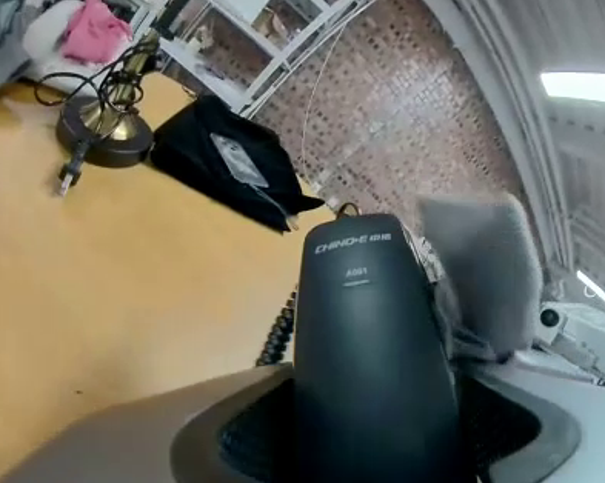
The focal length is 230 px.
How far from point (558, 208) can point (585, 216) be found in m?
0.540

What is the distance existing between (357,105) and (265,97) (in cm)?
82.9

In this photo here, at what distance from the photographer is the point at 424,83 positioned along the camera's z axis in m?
1.759

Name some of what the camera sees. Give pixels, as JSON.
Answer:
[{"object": "coiled cord", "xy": [277, 322]}]

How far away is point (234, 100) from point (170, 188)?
1.500 meters

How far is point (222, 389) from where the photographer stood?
85 mm

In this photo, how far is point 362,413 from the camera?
0.235 feet

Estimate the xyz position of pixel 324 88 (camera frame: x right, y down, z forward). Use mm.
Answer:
(124, -1383, 1902)

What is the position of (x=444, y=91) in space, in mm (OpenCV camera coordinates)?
(1289, -1535, 1760)

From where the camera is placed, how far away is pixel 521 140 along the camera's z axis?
1788 millimetres

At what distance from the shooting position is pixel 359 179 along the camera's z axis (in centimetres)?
230.4

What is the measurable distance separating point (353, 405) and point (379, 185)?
8.081 ft

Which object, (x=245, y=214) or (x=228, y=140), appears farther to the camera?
(x=228, y=140)

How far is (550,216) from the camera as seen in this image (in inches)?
80.28

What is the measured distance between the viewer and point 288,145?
2.196 meters

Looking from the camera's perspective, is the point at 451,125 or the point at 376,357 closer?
the point at 376,357

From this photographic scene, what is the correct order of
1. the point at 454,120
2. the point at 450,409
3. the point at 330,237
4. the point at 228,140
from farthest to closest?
the point at 454,120, the point at 228,140, the point at 330,237, the point at 450,409

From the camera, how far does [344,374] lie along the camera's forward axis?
8.2 cm
